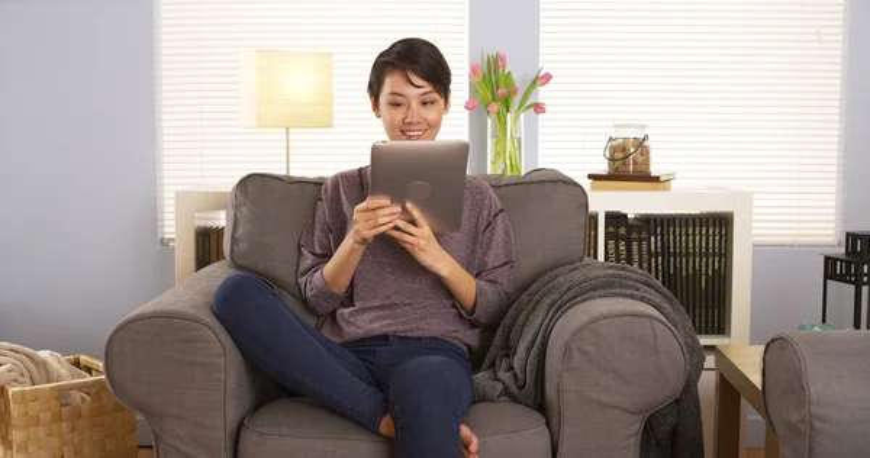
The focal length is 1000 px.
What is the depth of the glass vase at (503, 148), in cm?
319.9
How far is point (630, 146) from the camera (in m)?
3.042
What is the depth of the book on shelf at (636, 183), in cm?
294.9
